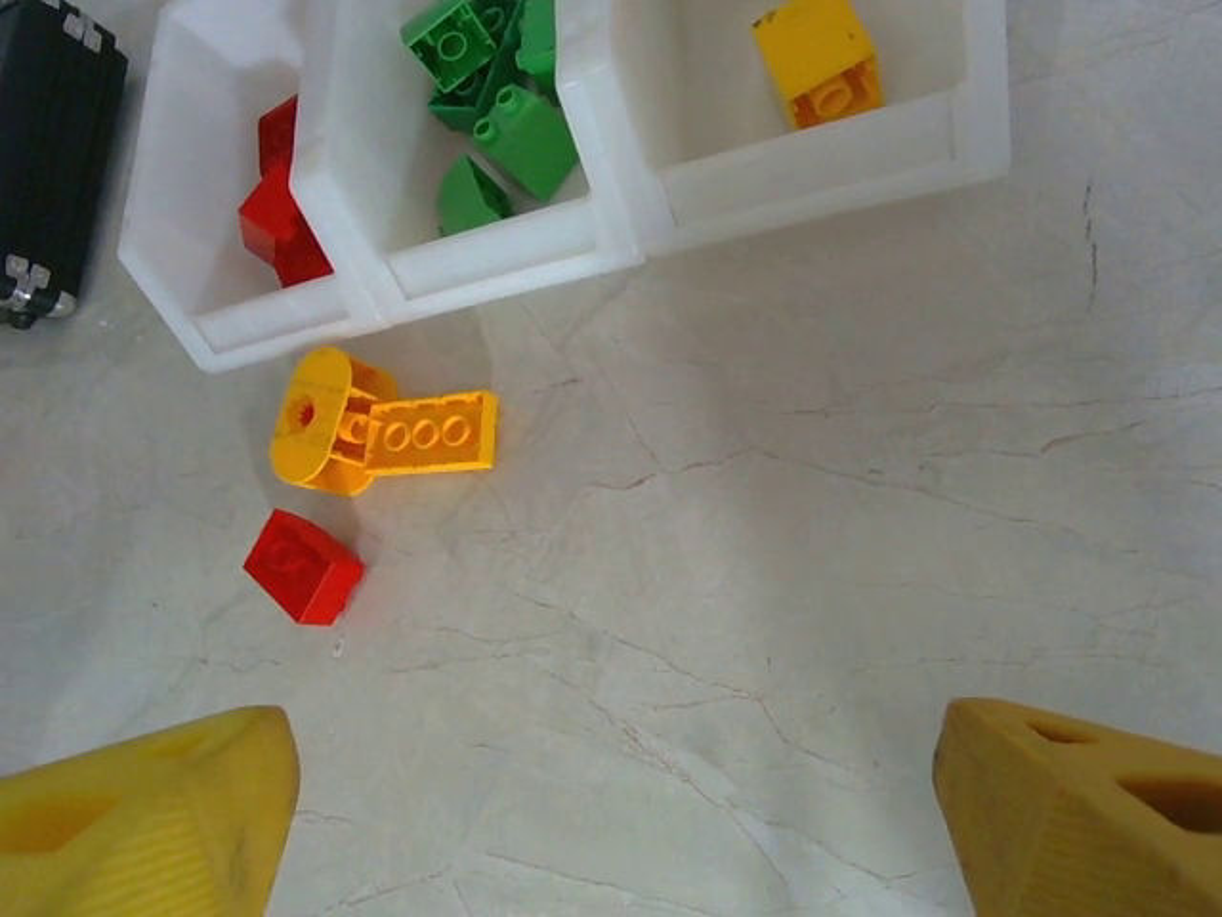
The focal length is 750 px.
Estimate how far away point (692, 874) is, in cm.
24.7
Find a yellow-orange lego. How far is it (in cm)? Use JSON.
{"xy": [816, 46], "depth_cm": 25.6}
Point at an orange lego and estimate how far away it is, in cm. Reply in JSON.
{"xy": [426, 434], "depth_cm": 32.7}
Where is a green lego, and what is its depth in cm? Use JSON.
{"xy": [524, 134], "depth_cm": 31.7}
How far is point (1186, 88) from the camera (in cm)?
23.4
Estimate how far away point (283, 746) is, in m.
0.092
